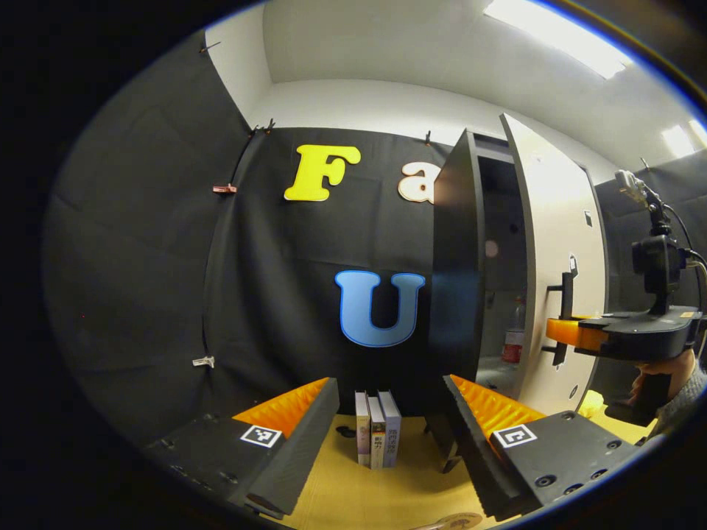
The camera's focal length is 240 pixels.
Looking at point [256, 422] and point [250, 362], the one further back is point [250, 362].
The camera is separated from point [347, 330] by 817mm.
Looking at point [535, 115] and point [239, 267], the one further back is point [535, 115].
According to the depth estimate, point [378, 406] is 496mm from the camera.
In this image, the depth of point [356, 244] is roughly 875mm.
